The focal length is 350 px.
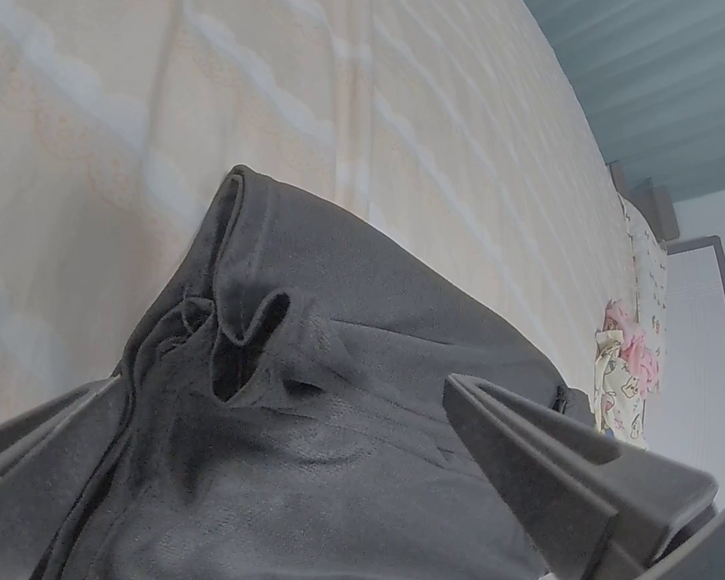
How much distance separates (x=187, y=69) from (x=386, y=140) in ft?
0.421

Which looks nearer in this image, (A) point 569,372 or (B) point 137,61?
(B) point 137,61

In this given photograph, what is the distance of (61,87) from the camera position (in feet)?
0.257

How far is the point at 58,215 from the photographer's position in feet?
0.268

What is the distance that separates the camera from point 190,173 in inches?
4.59

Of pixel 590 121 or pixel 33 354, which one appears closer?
pixel 33 354

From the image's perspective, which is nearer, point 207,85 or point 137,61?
point 137,61

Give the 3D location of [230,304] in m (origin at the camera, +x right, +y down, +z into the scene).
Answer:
(-0.045, 0.006, 0.116)

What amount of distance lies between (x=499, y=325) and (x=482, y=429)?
0.198 m

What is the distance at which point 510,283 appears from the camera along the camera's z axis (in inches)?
12.56

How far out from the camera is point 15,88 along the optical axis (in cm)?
6.6

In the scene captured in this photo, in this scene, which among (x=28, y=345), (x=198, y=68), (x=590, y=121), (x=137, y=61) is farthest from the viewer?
(x=590, y=121)

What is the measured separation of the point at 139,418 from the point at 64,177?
0.085m

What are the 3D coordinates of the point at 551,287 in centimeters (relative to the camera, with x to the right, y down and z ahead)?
(23.2, 0.5, 41.7)

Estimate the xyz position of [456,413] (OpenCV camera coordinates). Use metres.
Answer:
(0.027, 0.034, 0.098)

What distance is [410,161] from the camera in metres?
0.222

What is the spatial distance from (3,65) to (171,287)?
4.12 inches

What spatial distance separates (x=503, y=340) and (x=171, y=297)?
24.4 centimetres

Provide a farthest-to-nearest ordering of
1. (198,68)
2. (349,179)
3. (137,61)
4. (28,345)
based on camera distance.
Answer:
(349,179), (198,68), (137,61), (28,345)

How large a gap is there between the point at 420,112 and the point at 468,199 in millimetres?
80

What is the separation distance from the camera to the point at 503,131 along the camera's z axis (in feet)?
1.182

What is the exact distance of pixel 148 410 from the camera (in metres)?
0.100

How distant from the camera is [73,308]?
0.086m
